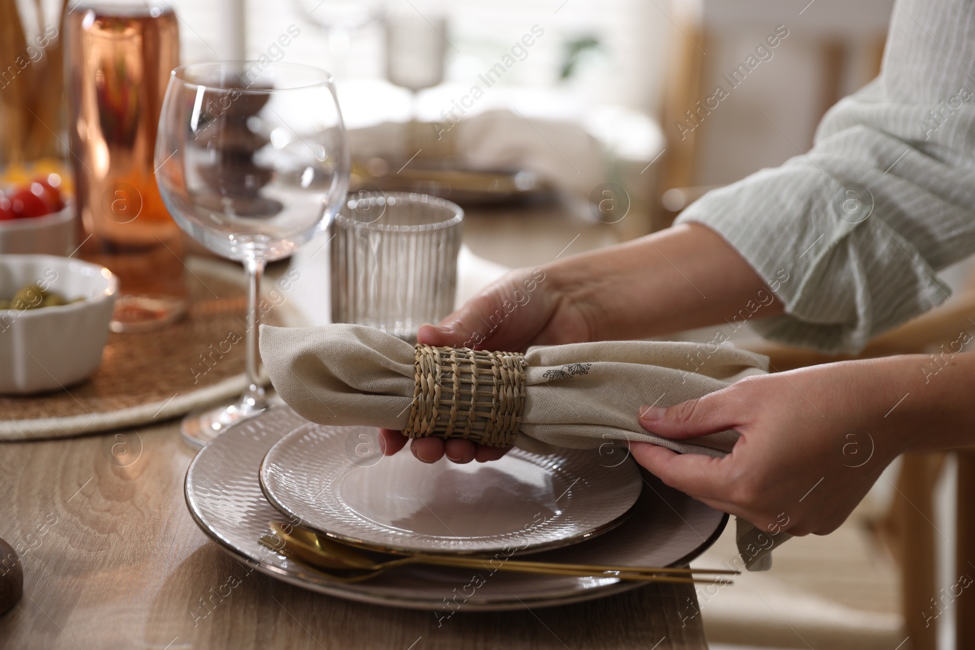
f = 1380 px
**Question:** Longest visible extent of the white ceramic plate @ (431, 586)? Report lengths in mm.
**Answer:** 239

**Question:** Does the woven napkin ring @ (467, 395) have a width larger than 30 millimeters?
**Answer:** Yep.

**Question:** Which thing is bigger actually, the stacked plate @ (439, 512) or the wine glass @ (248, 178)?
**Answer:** stacked plate

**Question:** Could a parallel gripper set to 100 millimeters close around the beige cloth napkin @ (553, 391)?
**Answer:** Yep.

